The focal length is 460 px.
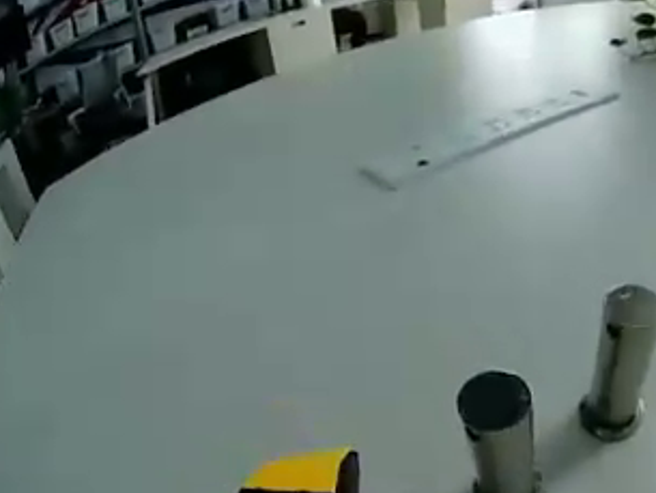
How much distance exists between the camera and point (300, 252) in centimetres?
30.7

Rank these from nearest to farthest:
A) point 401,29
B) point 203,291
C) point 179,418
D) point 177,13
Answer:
point 179,418 < point 203,291 < point 401,29 < point 177,13

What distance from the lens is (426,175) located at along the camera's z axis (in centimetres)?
34.6

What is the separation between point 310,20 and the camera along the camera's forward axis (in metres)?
2.644

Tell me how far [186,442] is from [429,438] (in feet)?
0.402

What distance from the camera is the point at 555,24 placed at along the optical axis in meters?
0.780

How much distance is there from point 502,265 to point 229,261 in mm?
193

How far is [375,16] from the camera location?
3786 millimetres

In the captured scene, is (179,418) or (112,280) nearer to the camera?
(179,418)

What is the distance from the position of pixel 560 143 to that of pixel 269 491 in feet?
1.158

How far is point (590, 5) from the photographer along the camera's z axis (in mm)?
986

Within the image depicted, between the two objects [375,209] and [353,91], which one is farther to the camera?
[353,91]

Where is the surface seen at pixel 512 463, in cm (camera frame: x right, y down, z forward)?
(4.8, 6.2, 10.8)

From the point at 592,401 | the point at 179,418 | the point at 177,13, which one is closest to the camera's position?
the point at 592,401

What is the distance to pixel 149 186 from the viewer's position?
1.725 ft

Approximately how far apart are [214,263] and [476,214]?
192 mm

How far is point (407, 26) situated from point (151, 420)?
366.8 centimetres

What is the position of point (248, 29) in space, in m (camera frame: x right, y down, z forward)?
(-0.615, -1.358, 2.674)

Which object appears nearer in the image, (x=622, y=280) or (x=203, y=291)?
(x=622, y=280)

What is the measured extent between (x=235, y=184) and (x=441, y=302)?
0.276 metres

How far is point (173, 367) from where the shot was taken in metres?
0.253

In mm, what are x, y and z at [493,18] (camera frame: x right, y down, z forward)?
(362, -563, 944)

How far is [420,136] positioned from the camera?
415mm
